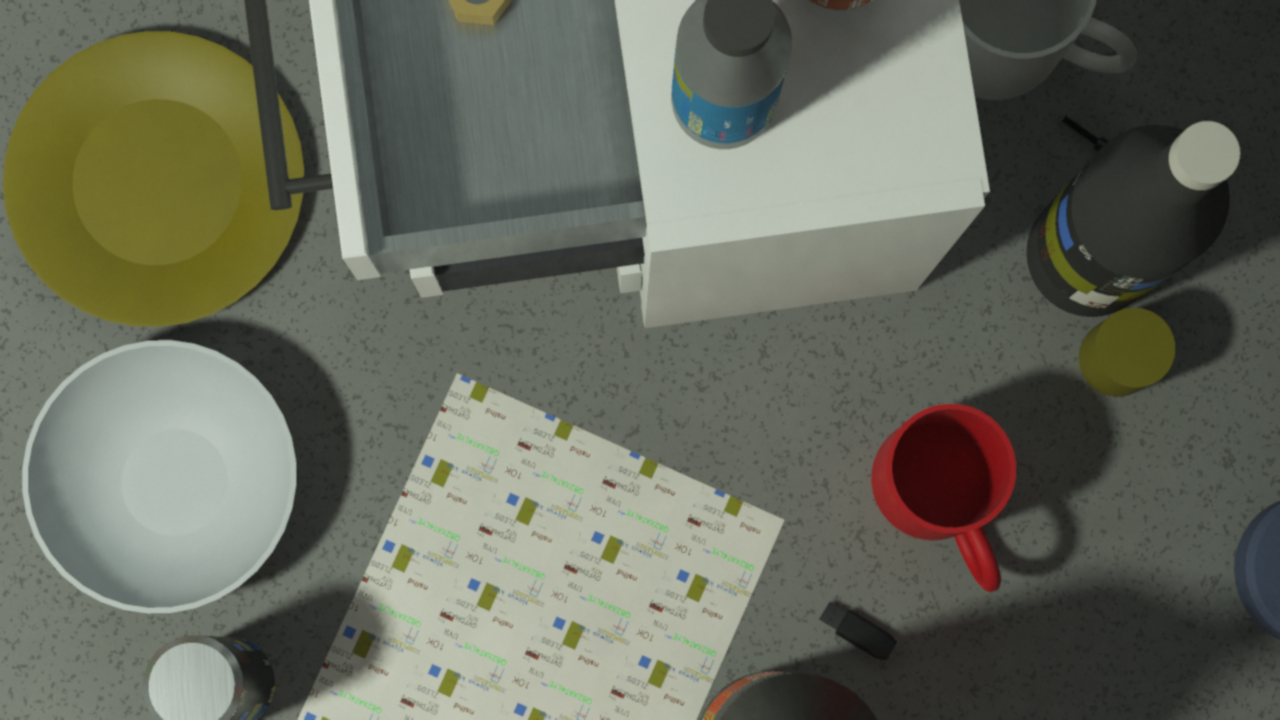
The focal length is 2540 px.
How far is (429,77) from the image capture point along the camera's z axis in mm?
1311

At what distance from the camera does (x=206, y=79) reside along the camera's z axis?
1.50 metres

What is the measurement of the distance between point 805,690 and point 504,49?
36.5cm

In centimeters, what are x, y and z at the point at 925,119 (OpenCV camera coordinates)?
(13.8, -11.6, 122.4)

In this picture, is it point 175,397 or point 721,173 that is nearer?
point 721,173

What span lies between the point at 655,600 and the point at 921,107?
0.38 m

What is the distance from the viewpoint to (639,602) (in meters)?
1.47

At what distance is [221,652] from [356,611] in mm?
147

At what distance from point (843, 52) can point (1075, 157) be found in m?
0.32

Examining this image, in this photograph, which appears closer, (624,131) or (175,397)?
(624,131)

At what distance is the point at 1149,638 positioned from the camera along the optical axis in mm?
1474

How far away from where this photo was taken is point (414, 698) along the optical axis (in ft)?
4.81

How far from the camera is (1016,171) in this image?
1506 millimetres

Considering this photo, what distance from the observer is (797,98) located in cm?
122.4

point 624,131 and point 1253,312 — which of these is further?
point 1253,312

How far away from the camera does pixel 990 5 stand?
1.51 meters

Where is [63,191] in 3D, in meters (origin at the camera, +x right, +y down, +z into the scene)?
(-0.339, -0.099, 1.493)
